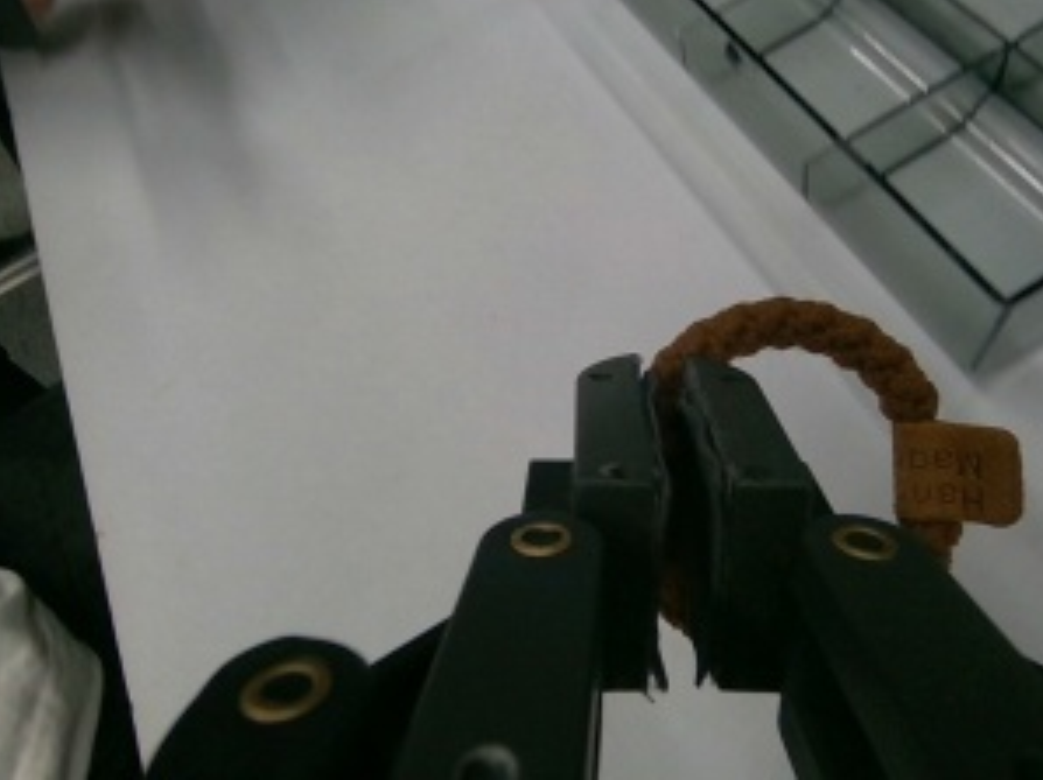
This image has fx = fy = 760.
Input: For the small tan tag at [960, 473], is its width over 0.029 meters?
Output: no
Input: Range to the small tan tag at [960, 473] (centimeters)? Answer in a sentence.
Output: Measured from the camera, the small tan tag at [960, 473] is 9 centimeters away.
